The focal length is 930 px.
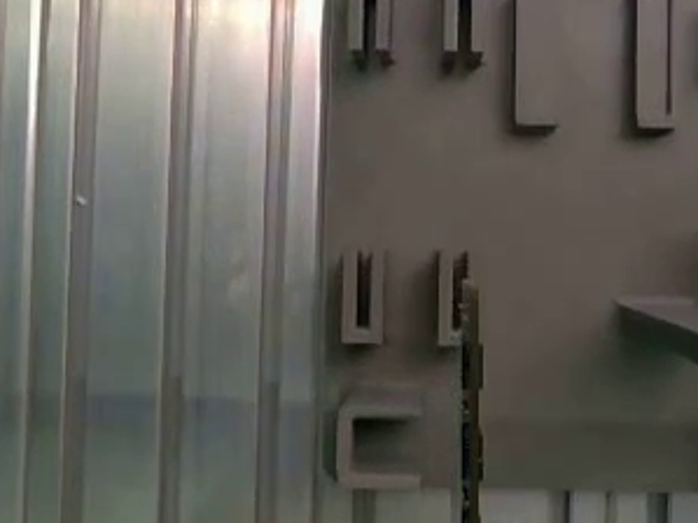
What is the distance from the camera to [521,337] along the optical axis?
365 mm

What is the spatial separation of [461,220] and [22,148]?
18.1cm

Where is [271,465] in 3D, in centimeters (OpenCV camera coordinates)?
(-3.0, 8.2, 37.9)

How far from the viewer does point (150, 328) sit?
15.02 inches

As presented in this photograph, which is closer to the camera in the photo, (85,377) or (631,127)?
(631,127)

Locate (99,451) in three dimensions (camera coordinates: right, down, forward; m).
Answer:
(-0.100, 0.077, 0.384)

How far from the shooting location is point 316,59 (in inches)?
14.72

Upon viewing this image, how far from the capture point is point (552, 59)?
352 mm

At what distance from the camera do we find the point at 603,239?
0.36m

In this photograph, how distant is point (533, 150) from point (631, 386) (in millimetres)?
101

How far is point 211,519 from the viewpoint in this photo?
15.01 inches

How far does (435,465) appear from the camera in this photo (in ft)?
1.22

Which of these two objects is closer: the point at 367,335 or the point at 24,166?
the point at 367,335

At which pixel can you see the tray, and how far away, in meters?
[601, 208], 0.361 meters

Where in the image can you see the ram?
[472,372]

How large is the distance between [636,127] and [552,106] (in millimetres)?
37

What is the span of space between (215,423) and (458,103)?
0.16 meters

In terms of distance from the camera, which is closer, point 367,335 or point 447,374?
point 367,335

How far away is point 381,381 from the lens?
1.213 ft
